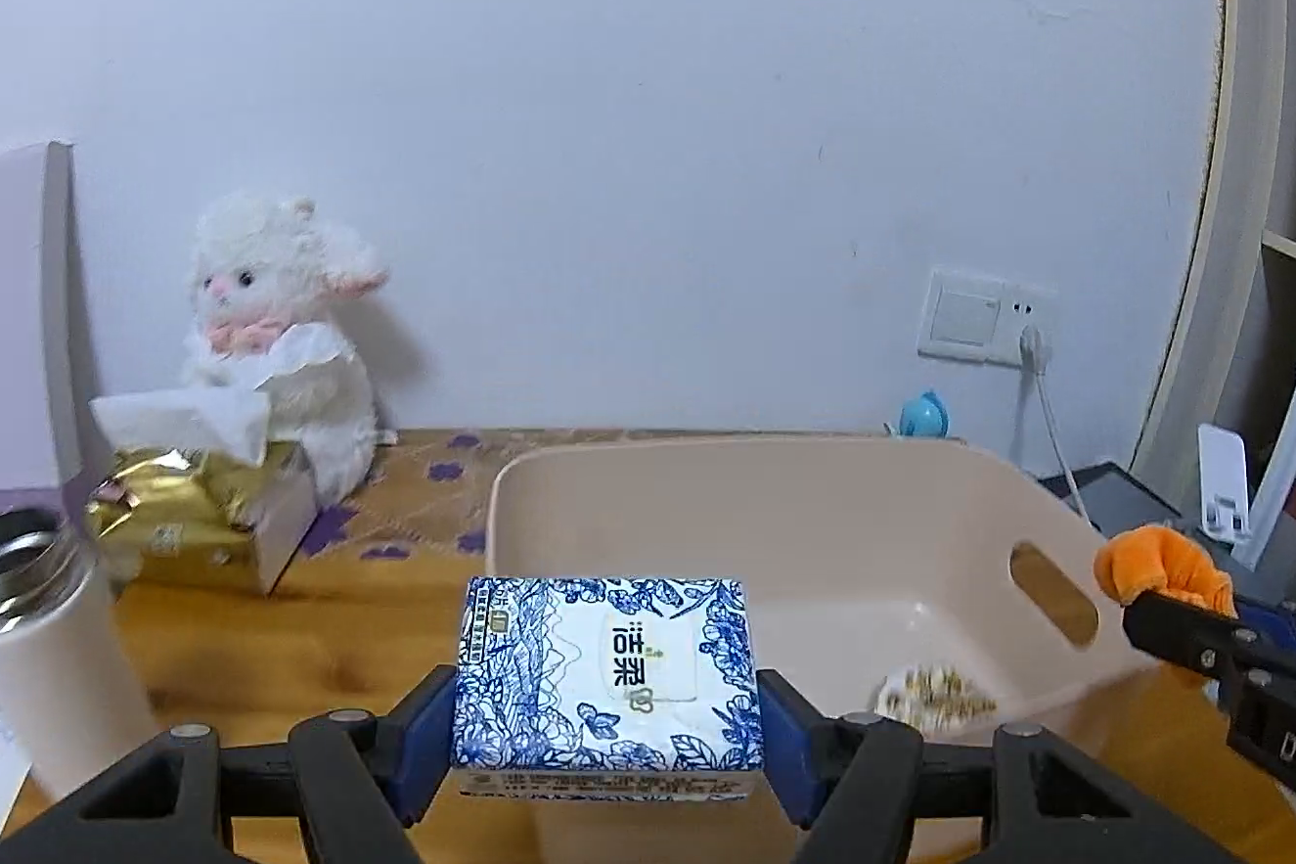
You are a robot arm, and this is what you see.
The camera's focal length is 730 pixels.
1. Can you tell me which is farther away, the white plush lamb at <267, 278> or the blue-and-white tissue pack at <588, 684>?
The white plush lamb.
